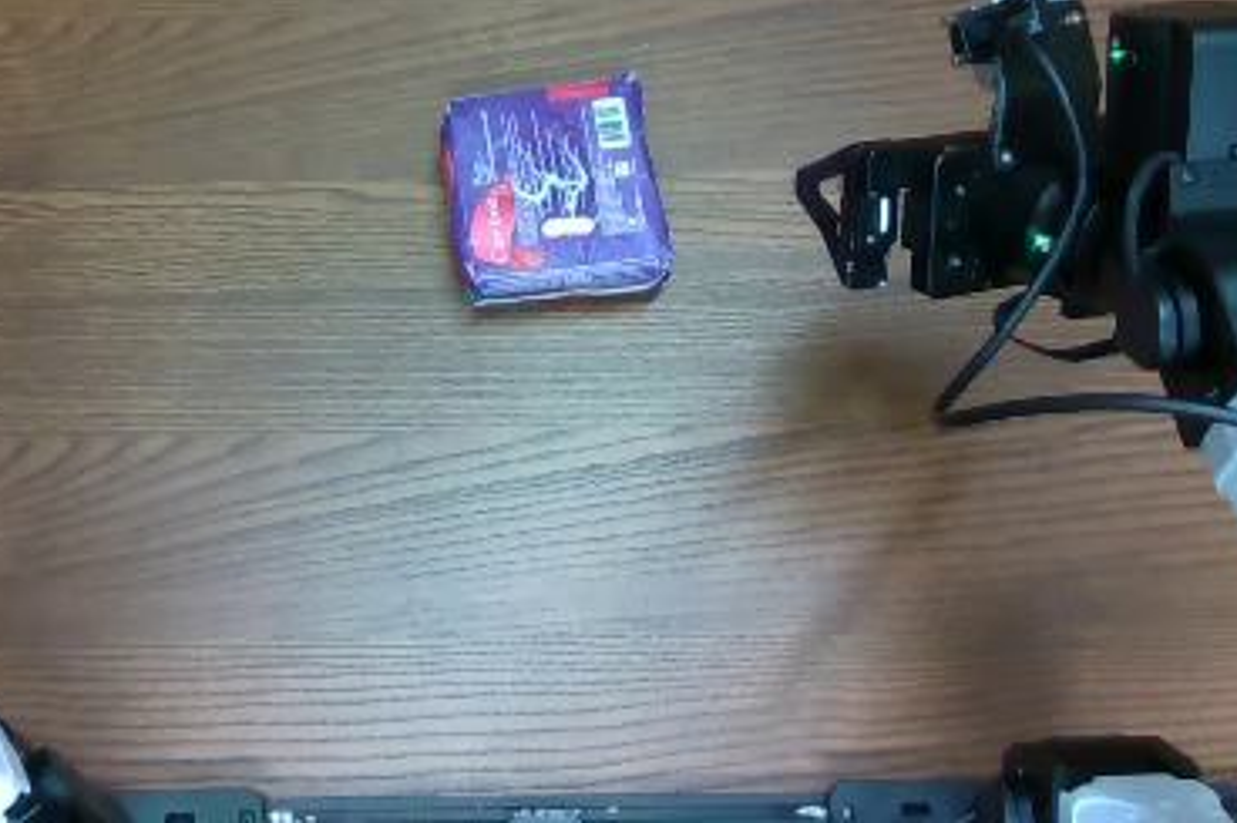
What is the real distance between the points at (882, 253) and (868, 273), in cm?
1.1
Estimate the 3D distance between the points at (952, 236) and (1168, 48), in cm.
13.2
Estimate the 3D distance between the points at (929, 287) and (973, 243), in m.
0.027
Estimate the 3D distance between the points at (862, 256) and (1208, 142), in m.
0.164
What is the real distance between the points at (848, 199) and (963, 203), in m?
0.047
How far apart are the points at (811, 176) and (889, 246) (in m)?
0.061
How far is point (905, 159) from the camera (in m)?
0.665
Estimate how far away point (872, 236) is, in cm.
67.1
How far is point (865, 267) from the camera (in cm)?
68.1
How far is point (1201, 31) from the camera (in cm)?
53.7
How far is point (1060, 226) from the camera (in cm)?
62.2
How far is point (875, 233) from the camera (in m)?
0.671
